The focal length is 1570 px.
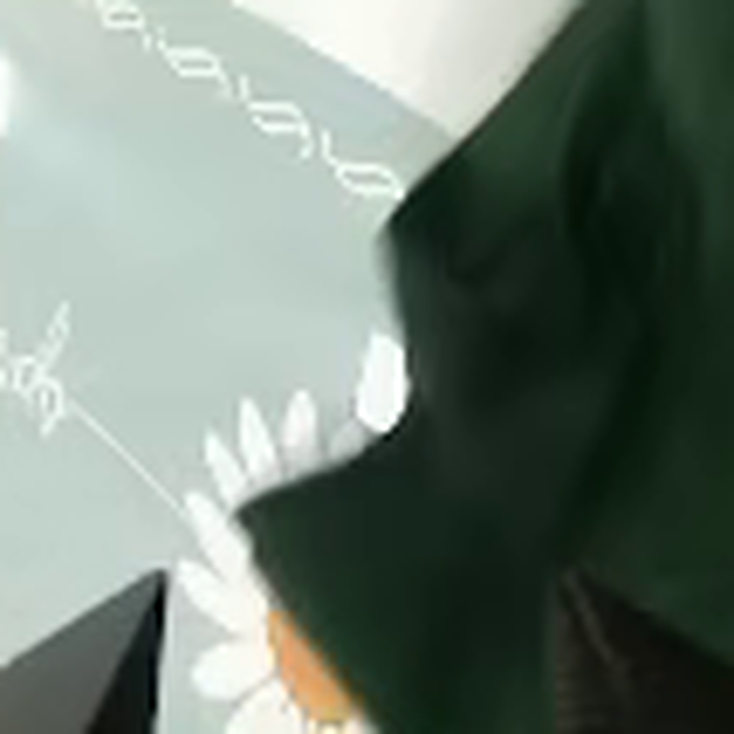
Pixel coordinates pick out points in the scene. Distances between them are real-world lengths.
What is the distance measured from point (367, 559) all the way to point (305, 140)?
0.094 metres

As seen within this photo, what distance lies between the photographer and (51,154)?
45.0 cm

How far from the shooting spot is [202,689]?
433mm

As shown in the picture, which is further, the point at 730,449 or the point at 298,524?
the point at 298,524

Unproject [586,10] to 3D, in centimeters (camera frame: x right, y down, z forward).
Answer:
(3.8, -6.3, 27.4)

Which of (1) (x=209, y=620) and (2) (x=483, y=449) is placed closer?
(2) (x=483, y=449)

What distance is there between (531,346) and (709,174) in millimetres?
57

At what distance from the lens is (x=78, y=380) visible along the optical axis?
18.11 inches

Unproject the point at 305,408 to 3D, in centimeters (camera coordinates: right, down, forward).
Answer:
(-1.4, 1.0, 36.8)

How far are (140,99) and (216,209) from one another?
0.140ft

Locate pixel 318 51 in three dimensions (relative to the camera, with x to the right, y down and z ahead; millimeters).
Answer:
(-10, -69, 340)

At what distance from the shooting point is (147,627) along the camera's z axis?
0.177 meters

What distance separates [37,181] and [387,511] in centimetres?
18.2

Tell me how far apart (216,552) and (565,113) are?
181 millimetres

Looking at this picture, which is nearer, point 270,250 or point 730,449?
point 730,449

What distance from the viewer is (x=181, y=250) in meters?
0.400

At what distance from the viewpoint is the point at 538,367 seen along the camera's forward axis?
29.3 centimetres

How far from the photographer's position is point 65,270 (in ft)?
1.490

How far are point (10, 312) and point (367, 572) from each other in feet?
0.646

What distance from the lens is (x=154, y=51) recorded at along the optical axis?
395 mm

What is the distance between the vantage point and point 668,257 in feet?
0.866
